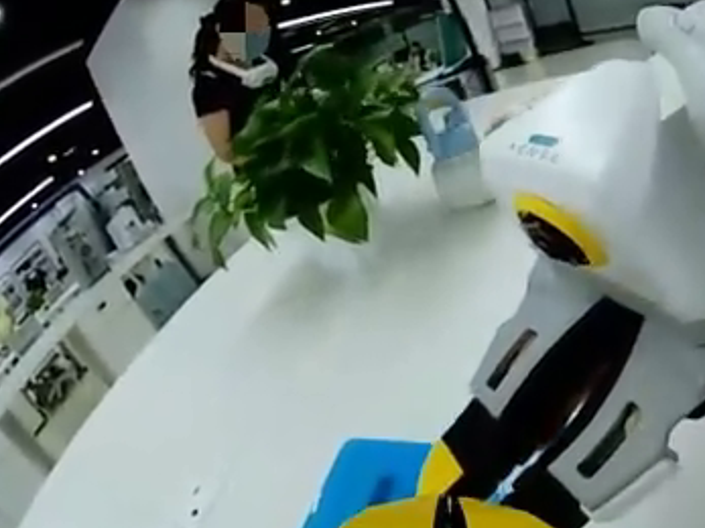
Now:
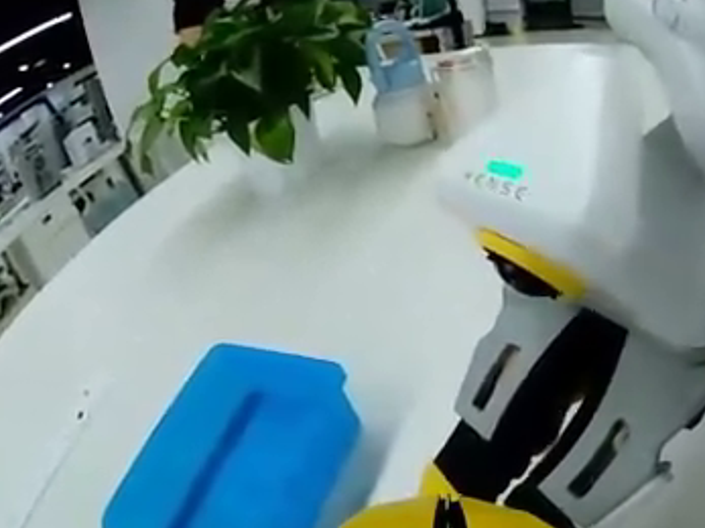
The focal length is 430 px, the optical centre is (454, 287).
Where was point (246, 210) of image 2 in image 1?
[322, 290]
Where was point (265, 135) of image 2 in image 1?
[337, 219]
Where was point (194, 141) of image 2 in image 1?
[262, 230]
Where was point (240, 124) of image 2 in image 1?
[311, 212]
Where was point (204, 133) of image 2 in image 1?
[276, 224]
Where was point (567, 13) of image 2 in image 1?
[576, 31]
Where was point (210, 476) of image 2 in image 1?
out of view
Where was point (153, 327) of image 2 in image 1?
[257, 420]
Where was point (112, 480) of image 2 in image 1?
out of view
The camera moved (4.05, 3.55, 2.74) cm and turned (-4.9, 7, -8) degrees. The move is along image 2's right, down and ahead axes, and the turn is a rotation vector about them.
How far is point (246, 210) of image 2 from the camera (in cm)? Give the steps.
In image 1: (322, 290)
Lens distortion: too large to triangulate
Estimated depth ≈ 60.0 cm
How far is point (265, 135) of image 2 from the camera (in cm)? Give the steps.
In image 1: (337, 219)
Lens distortion: too large to triangulate
Estimated depth ≈ 50.4 cm
